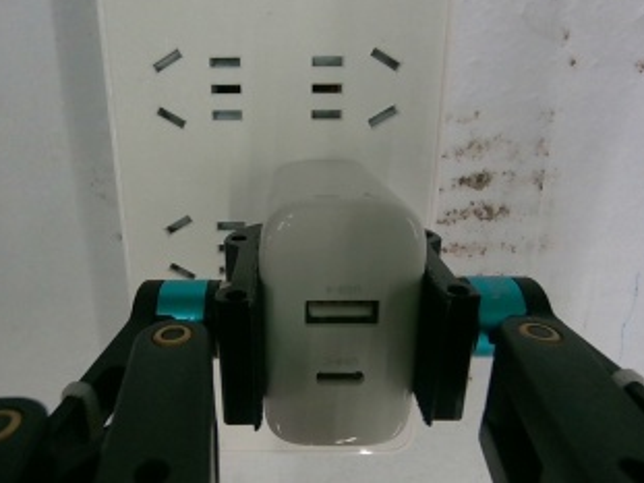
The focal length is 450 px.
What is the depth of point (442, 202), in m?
0.148
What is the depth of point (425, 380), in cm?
8.6
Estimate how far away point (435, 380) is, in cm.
8.2
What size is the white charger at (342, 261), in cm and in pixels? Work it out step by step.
Physical size ≈ 6.6 cm
Opposite edges: (342, 160), (342, 444)
Size in the image = 444 - 160 = 284 px
